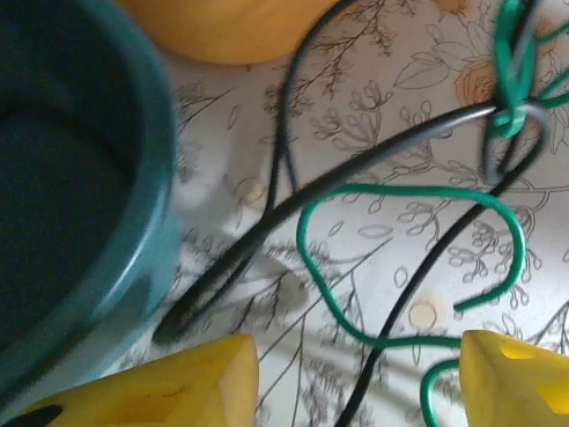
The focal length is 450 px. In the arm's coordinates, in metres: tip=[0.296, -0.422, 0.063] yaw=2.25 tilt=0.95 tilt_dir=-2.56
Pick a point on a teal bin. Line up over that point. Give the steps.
Teal bin: pixel (78, 234)
Spot straight below the gripper: (339, 377)
Error right in the image ≈ -0.081 m
Error up in the image ≈ 0.038 m
Image right, in the arm's axes = (cos(yaw), sin(yaw)) = (cos(2.25), sin(2.25)) = (-0.628, 0.778)
Image up, in the arm's axes = (-sin(yaw), cos(yaw)) = (-0.778, -0.628)
Move = error right · image right + error up · image up = -0.081 · (-0.628, 0.778) + 0.038 · (-0.778, -0.628) = (0.021, -0.087) m
Target = tip + move = (0.296, -0.422) + (0.021, -0.087) = (0.317, -0.509) m
Length of the move = √(0.021² + (-0.087)²) = 0.089 m
Lined up already (within 0.02 m)? 0.089 ≥ 0.02, so no
